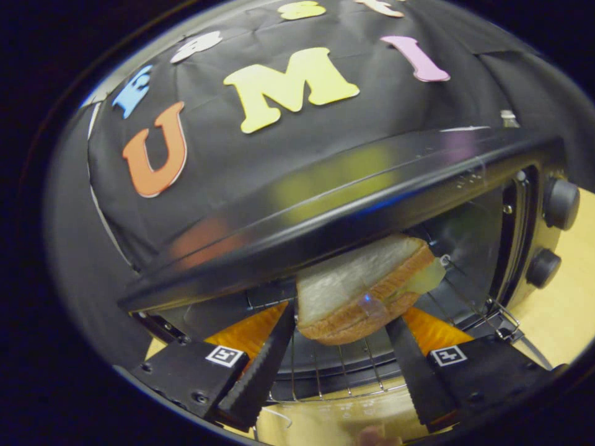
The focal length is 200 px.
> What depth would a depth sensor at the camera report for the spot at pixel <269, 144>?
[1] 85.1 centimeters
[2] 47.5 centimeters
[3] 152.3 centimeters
2
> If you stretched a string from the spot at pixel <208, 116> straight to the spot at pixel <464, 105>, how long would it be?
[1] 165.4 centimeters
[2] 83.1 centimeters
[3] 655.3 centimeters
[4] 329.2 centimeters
2
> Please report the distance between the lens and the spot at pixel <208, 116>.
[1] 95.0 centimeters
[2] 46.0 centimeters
2
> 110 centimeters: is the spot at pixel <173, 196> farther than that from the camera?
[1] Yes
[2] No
2
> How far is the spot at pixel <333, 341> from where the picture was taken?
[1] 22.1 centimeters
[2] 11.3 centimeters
2
